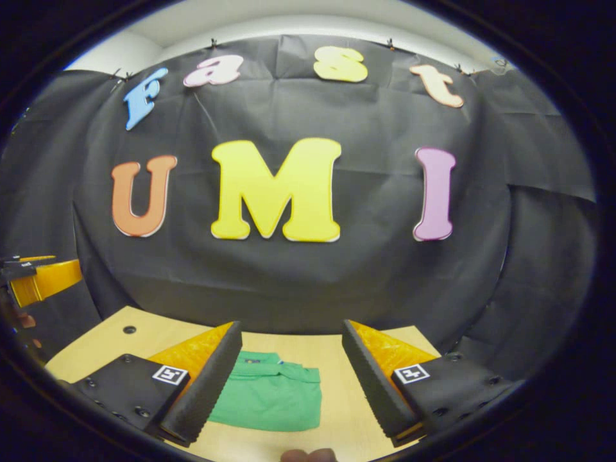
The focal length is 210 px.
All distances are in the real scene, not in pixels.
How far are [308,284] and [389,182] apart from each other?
393 mm

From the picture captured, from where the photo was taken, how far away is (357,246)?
54.7 cm

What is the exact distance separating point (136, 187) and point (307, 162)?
55.3 centimetres

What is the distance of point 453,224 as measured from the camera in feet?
1.781

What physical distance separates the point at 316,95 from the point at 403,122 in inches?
11.08

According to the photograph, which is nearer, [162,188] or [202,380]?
[202,380]

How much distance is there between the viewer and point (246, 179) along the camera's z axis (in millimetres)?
523

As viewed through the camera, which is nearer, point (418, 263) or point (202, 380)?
point (202, 380)

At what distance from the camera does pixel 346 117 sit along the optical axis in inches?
20.13

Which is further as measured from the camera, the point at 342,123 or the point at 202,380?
the point at 342,123

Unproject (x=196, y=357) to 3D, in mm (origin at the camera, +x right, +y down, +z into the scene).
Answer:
(-52, 69, 71)

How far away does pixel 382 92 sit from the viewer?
49.9 centimetres

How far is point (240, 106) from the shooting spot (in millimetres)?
494

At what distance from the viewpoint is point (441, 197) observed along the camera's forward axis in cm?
52.7

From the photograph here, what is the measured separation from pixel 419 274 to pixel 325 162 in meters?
0.472

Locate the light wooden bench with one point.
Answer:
(90,349)

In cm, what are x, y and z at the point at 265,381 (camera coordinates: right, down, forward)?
(-9.1, 40.6, 36.0)

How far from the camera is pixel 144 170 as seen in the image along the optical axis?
0.481 meters
